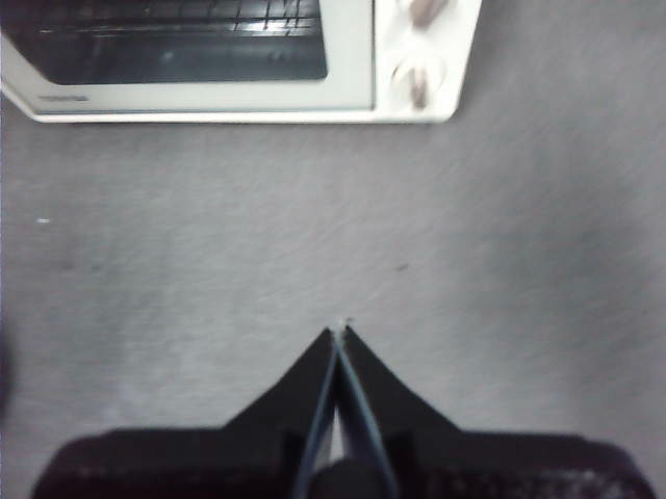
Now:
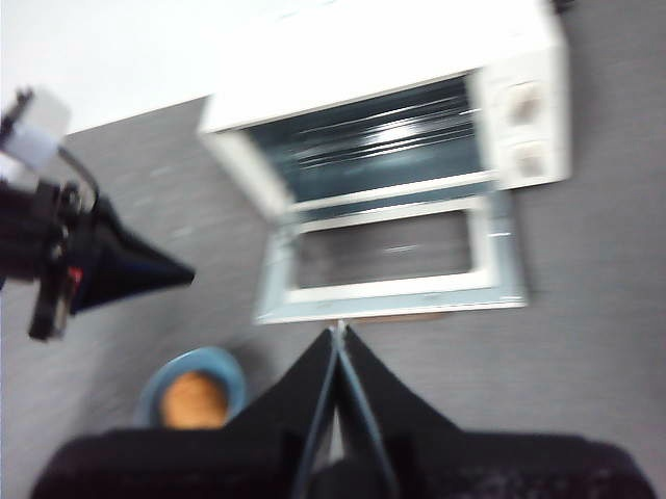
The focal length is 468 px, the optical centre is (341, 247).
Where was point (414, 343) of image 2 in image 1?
[233, 327]
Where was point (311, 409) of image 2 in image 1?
on the gripper
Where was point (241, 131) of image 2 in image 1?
out of view
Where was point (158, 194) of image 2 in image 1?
out of view
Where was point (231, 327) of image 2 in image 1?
out of view
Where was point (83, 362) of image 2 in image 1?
out of view
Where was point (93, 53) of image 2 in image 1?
out of view
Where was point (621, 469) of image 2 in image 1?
on the gripper
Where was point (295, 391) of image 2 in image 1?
on the gripper
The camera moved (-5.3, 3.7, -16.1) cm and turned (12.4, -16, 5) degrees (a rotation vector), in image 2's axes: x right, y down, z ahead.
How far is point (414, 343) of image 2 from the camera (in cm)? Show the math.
In image 1: (233, 327)
Lens distortion: small
Corrected for the turn = (233, 327) rotated by (-12.4, 16, -5) degrees = (376, 438)
Shift in y = 438 - 343 = 95 px
Pixels from centre = 438 - 247 = 191 px
Depth = (focal length * move down - pixels from centre * move ahead) / shift = (468 * 3.7 - 191 * (-16.1)) / 95 = (1731.6 - (-3075.1)) / 95 = 4806.7 / 95 = 50.6 cm
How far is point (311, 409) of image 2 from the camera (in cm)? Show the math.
In image 1: it moves with the camera, so can't triangulate
Estimated depth: about 8.5 cm
